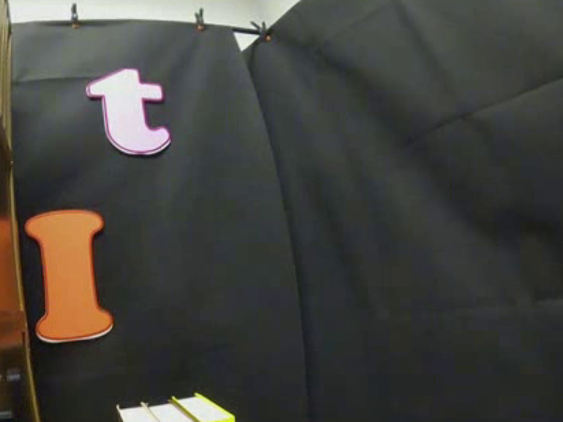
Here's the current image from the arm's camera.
Depth check: which is nearer the camera, the surface at (242, 40) or the surface at (28, 226)? Reply in plain English. Answer: It looks like the surface at (28, 226) is nearer.
Where along the depth axis is the surface at (211, 346), counting from the camera? Reply in plain English. Answer: Roughly 91.2cm.
what depth is the surface at (36, 332) at
Reply in plain English. Answer: 74.2cm or so.
Which lies at a shorter distance from the camera: the surface at (336, 155) or the surface at (287, 30)? Reply in plain English. Answer: The surface at (336, 155) is the nearer one.
